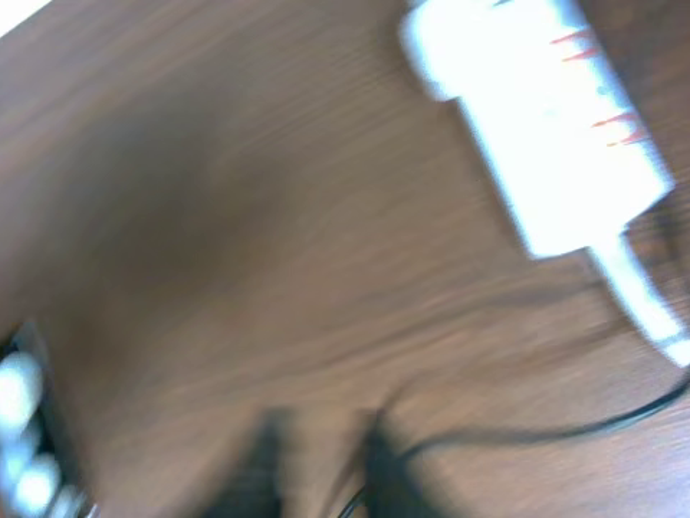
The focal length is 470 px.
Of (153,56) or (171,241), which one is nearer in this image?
(171,241)

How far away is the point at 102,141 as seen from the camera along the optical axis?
1.272 ft

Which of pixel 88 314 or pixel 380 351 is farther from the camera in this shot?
pixel 88 314

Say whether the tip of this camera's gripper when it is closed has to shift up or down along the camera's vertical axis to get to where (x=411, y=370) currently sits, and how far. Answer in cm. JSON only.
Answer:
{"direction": "down", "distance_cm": 3.2}

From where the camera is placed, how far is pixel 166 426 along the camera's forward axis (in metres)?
0.32

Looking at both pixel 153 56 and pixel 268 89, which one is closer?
pixel 268 89

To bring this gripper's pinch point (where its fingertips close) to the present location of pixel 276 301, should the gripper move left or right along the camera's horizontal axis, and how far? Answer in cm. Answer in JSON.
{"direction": "left", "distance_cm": 4.2}

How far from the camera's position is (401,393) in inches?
11.03

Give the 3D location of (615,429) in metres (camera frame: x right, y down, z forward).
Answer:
(0.140, 0.088, 0.245)

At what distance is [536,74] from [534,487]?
22.4 centimetres

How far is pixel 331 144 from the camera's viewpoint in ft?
1.06

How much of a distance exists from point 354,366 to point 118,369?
185 mm

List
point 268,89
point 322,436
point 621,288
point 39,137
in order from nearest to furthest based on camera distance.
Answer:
1. point 621,288
2. point 322,436
3. point 268,89
4. point 39,137

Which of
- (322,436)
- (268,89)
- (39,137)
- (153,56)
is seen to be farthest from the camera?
(39,137)

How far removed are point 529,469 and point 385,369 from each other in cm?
9.3

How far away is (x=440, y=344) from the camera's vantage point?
278mm

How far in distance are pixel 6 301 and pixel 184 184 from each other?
7.85 inches

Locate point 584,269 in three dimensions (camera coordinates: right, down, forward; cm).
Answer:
(13.2, 0.6, 26.2)

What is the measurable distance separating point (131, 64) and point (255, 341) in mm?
267

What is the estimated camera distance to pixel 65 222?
1.266 ft

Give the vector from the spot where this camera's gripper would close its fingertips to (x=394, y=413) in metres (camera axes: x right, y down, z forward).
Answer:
(0.033, 0.058, 0.185)

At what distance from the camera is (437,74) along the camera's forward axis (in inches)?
10.36

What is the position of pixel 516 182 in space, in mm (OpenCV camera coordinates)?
(93, -42, 258)

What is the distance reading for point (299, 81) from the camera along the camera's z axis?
1.109 feet

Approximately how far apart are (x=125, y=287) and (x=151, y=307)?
0.03m

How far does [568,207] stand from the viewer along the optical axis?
0.25m

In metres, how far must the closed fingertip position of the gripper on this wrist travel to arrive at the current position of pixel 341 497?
0.22
